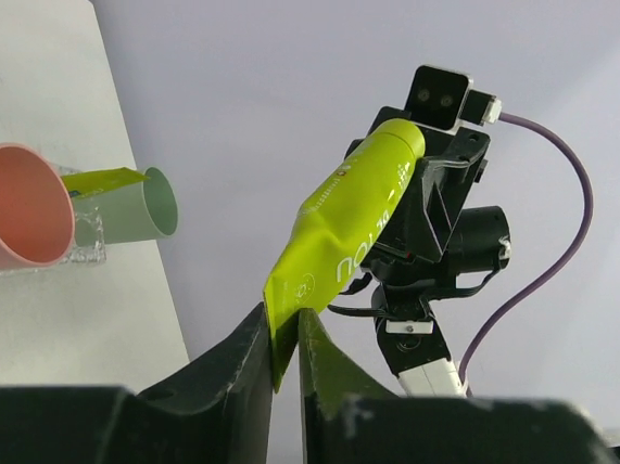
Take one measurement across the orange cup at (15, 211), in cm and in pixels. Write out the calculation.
Real span ~ 8.7 cm
Edge pixels: (15, 144), (15, 268)
Span in the image = 268 - 144 = 124 px
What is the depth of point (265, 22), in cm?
69.7
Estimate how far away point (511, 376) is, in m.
0.784
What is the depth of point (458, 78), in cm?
31.4
